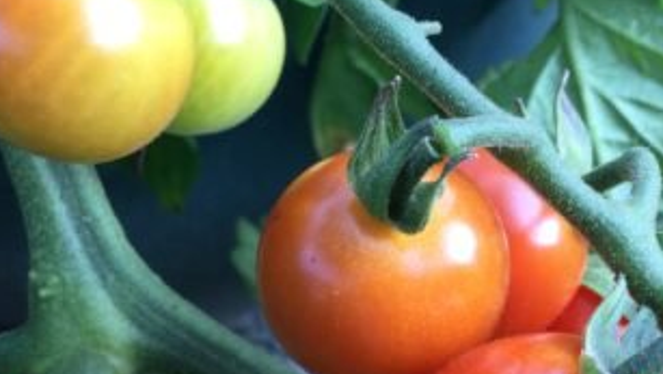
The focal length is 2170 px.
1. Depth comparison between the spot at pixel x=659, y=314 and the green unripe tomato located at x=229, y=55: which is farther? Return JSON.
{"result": "green unripe tomato located at x=229, y=55"}
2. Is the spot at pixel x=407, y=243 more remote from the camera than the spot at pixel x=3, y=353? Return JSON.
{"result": false}
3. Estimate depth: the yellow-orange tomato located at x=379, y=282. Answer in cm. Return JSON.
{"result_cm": 25}
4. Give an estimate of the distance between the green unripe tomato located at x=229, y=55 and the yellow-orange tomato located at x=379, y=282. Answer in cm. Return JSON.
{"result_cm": 4}
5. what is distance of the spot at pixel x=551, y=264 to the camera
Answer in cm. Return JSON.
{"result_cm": 27}
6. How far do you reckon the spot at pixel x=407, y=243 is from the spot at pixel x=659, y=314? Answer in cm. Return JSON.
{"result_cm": 3}
